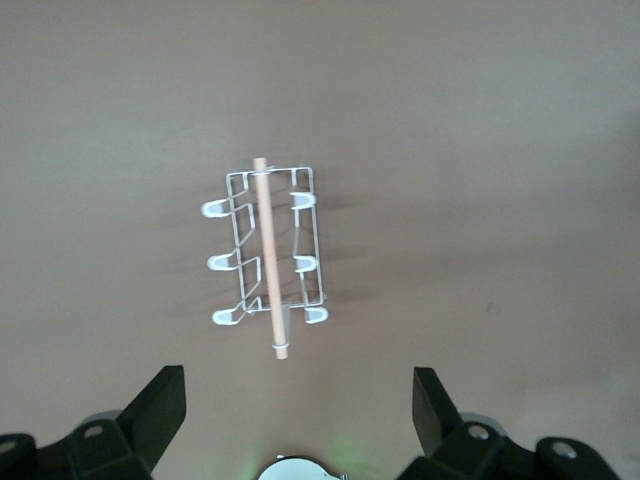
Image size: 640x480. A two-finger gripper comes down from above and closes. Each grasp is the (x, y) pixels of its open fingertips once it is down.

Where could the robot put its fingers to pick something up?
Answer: [[302, 184], [303, 214]]

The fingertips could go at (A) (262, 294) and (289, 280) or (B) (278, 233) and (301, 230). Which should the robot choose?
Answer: A

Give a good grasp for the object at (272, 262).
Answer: [[258, 260], [285, 257]]

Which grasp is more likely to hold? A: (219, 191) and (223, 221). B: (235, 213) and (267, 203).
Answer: A

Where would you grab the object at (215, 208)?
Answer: [[216, 191], [220, 222]]

